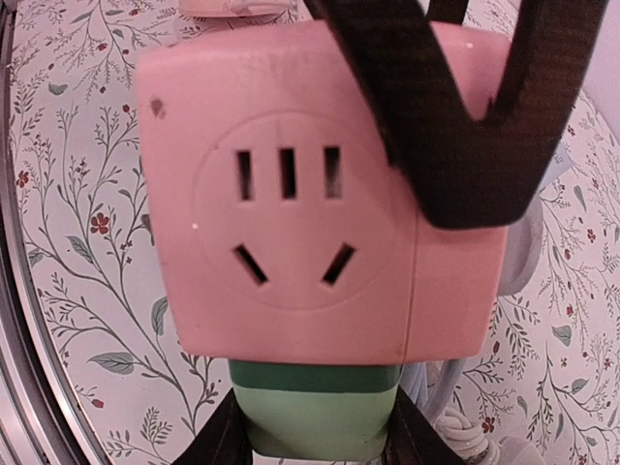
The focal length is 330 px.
**Range to the spot at (284, 194)?**
1.9 in

**Distance from camera: which is greater, the spot at (115, 332) or the green plug at (319, 417)?**
the spot at (115, 332)

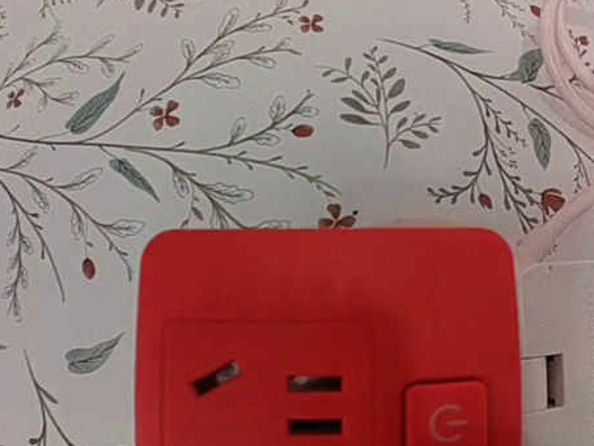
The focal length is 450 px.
**Range to the white plug at (582, 378)?**
3.8 in

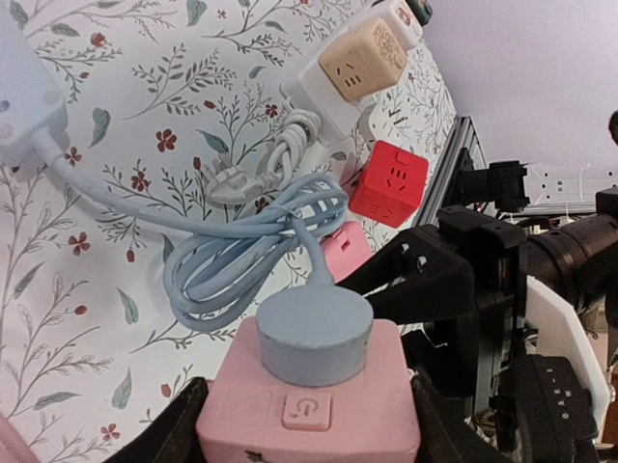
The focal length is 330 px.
**Range to the beige cube at (363, 60)?**
10.1 in

